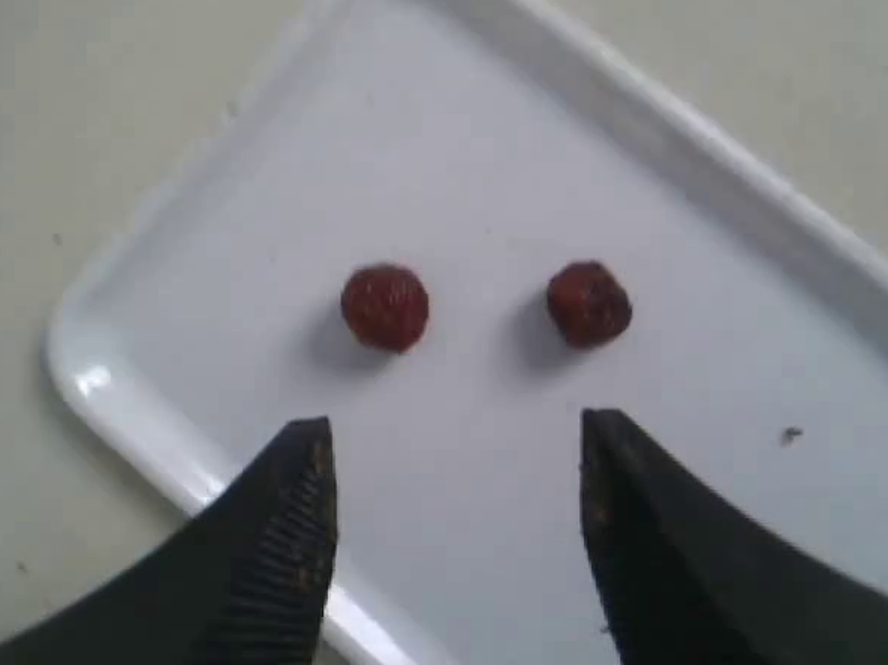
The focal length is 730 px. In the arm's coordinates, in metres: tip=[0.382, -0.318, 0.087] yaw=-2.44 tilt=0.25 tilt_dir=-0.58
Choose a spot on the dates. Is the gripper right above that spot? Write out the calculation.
Dates: at (387, 307)
Spot straight below the gripper: (474, 334)
Offset right in the image ≈ -0.024 m
Offset up in the image ≈ 0.011 m
Image right, in the arm's axes = (cos(yaw), sin(yaw)) = (cos(-2.44), sin(-2.44)) = (-0.764, -0.645)
Image up, in the arm's axes = (-sin(yaw), cos(yaw)) = (0.645, -0.764)
Move = offset right × image right + offset up × image up = -0.024 × (-0.764, -0.645) + 0.011 × (0.645, -0.764) = (0.025, 0.007) m
Target = tip + move = (0.382, -0.318) + (0.025, 0.007) = (0.407, -0.311) m
Distance to move = √(0.025² + 0.007²) = 0.026 m
Lined up (within 0.02 m)? 0.026 ≥ 0.02, so no
